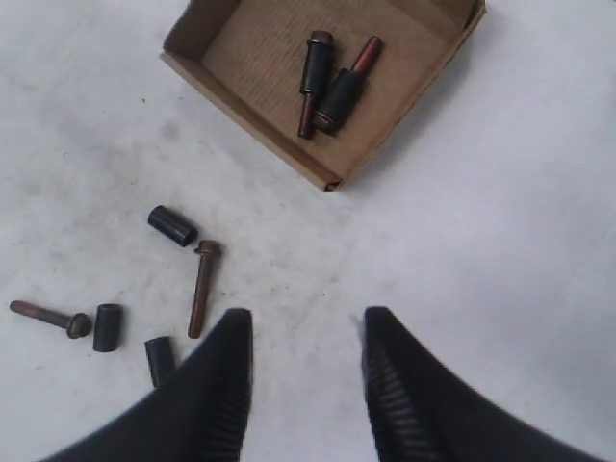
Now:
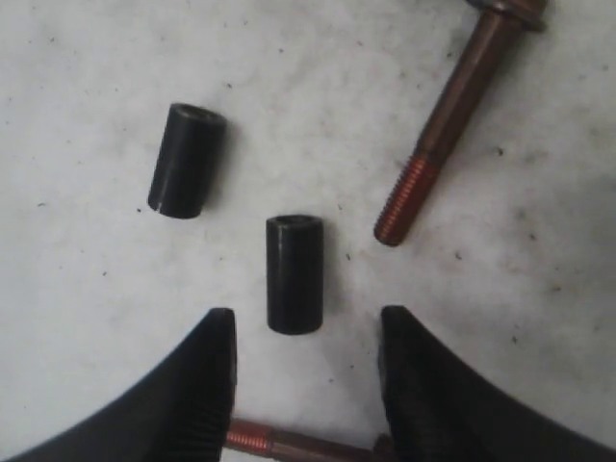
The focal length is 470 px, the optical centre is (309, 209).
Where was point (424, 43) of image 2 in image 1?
[190, 262]
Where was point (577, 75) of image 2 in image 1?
[238, 264]
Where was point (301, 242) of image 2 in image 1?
[159, 345]
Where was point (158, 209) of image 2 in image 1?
[99, 348]
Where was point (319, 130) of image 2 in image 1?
[161, 300]
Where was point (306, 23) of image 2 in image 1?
[149, 262]
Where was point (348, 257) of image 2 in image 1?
[182, 348]
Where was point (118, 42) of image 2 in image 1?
[73, 282]
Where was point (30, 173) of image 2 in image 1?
[33, 350]
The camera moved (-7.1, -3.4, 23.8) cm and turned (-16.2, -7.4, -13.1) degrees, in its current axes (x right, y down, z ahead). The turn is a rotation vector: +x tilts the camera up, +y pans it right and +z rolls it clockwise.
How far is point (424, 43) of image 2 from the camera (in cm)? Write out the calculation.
Same point in image 1: (190, 262)
Lens distortion: small
Corrected for the turn = (190, 262) rotated by (16.2, 7.4, 13.1) degrees = (258, 108)
Disparity in x = 258 - 424 = -166 px
Pixels from centre = 258 - 309 = -51 px
Depth = (focal length · move right - pixels from centre · move ahead) / disparity = (470 · (-7.1) - (-51) · 23.8) / (-166) = (-3337 - (-1213.8)) / (-166) = -2123.2 / (-166) = 12.8 cm
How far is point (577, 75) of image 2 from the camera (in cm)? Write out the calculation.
Same point in image 1: (238, 264)
Lens distortion: small
Corrected for the turn = (238, 264) rotated by (16.2, 7.4, 13.1) degrees = (303, 121)
Disparity in x = 303 - 577 = -274 px
Pixels from centre = 303 - 309 = -6 px
Depth = (focal length · move right - pixels from centre · move ahead) / disparity = (470 · (-7.1) - (-6) · 23.8) / (-274) = (-3337 - (-142.8)) / (-274) = -3194.2 / (-274) = 11.7 cm
